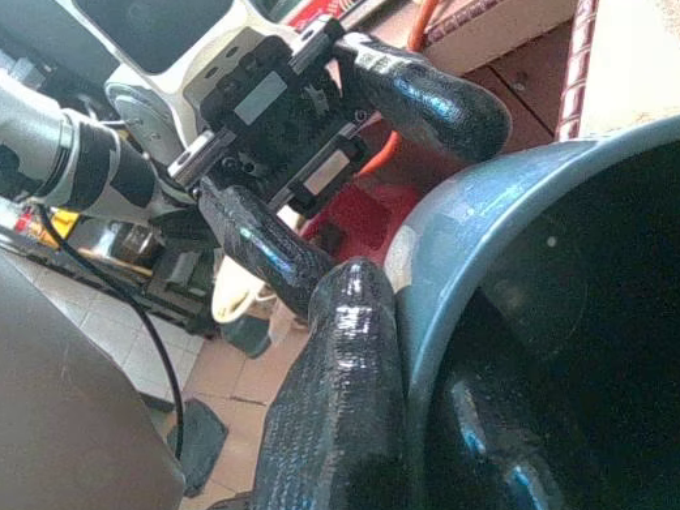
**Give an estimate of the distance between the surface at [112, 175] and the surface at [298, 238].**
22.0 centimeters.

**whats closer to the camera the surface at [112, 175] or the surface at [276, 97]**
The surface at [276, 97].

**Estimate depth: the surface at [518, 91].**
68.1 centimeters.

